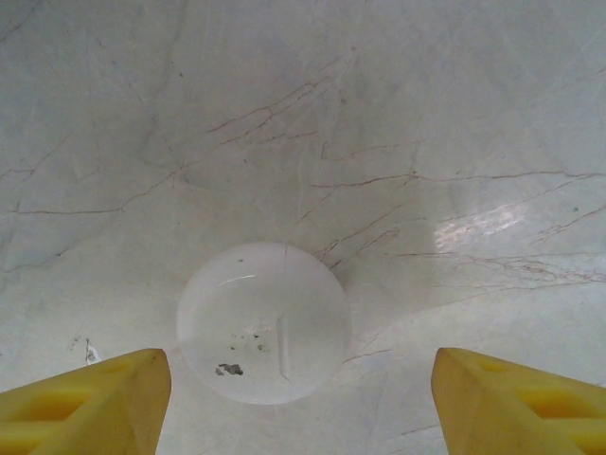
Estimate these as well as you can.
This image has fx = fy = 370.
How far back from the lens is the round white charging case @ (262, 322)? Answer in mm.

96

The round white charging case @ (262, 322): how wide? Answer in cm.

4.9

